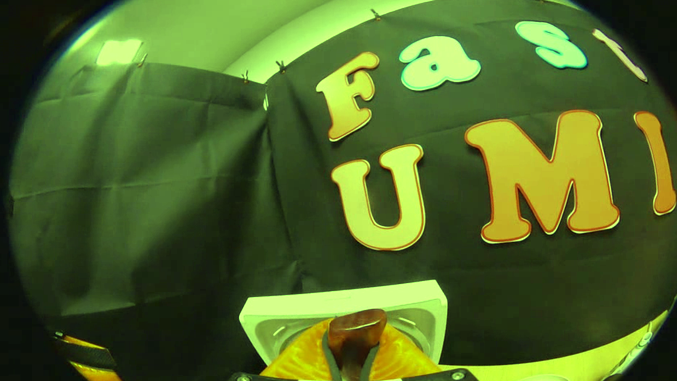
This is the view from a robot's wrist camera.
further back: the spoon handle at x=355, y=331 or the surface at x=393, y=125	The surface at x=393, y=125.
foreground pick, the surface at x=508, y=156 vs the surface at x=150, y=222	The surface at x=508, y=156.
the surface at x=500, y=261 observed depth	41.7 centimetres.
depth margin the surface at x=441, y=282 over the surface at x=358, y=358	43.7 centimetres.
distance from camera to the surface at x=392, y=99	61.8 centimetres.
